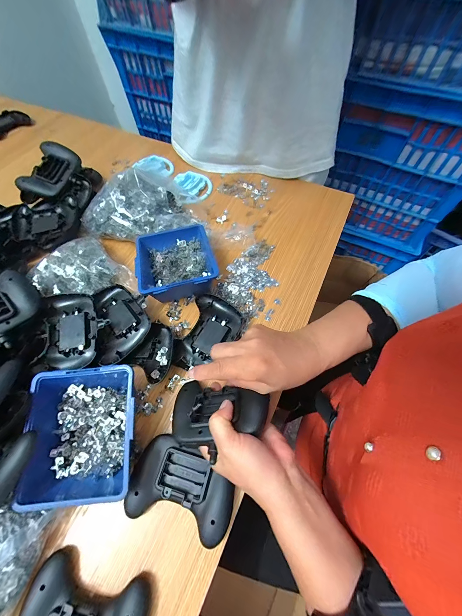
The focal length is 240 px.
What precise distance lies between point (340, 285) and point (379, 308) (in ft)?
3.079

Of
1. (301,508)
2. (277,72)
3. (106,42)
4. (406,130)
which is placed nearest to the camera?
(301,508)

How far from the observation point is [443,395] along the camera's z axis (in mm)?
189

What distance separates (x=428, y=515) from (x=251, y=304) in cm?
30.4

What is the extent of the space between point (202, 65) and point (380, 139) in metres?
0.534

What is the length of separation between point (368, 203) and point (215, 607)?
4.587 feet

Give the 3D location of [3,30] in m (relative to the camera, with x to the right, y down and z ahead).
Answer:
(-0.913, -1.114, 0.982)

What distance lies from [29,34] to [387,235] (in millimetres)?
1642

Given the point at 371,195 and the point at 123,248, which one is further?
the point at 371,195

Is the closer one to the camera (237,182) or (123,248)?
(123,248)

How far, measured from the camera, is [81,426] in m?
0.312

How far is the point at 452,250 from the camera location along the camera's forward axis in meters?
0.290

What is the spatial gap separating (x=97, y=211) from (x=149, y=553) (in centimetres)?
49.3

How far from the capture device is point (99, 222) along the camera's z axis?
0.444 metres

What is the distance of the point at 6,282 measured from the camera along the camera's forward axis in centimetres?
34.3

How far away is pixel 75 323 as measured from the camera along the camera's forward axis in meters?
0.352

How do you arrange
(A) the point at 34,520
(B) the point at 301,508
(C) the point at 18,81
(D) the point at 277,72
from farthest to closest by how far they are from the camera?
1. (C) the point at 18,81
2. (D) the point at 277,72
3. (A) the point at 34,520
4. (B) the point at 301,508

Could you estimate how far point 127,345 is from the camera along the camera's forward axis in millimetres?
361

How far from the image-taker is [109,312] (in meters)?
0.376

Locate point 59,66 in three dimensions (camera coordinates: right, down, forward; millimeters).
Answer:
(-767, -1084, 1097)

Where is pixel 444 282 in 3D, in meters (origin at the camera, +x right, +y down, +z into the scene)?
(0.245, -0.029, 0.280)

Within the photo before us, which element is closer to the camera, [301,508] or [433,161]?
[301,508]

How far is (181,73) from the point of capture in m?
0.466
